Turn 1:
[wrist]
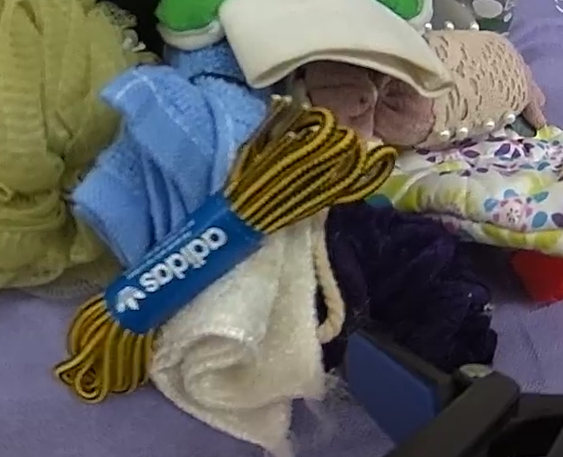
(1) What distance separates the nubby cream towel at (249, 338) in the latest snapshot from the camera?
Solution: Approx. 6.5 inches.
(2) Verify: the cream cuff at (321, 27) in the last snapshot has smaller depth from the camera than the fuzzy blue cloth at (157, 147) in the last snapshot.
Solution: No.
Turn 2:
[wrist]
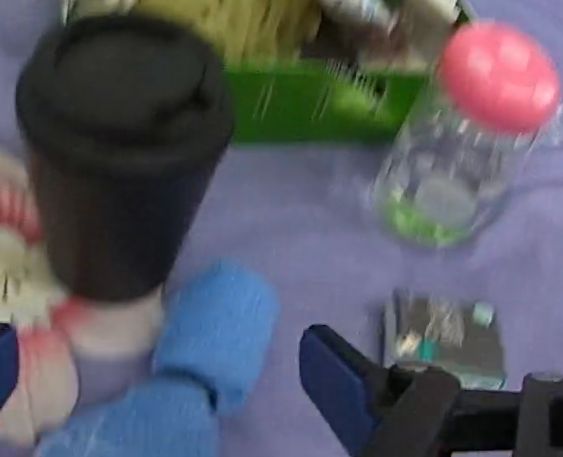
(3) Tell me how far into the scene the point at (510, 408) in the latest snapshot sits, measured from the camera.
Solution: Approx. 3.7 inches.
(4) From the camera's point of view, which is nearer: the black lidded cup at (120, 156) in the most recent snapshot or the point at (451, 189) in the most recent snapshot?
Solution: The black lidded cup at (120, 156) in the most recent snapshot.
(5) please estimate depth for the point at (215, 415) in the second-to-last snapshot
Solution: Approx. 7.7 inches.
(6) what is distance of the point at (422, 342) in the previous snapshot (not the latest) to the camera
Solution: Approx. 7.3 inches.
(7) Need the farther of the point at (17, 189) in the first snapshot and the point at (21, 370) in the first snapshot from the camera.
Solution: The point at (21, 370) in the first snapshot.
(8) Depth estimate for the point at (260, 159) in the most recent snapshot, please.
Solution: Approx. 14.9 inches.
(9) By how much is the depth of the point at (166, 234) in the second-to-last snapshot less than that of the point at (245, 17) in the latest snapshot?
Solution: 5.5 inches.
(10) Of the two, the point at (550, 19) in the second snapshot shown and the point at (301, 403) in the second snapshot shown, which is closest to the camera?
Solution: The point at (301, 403) in the second snapshot shown.
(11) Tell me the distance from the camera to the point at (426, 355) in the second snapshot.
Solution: Approx. 11.5 inches.
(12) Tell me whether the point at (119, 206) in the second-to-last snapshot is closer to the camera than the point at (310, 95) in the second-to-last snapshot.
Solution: Yes.
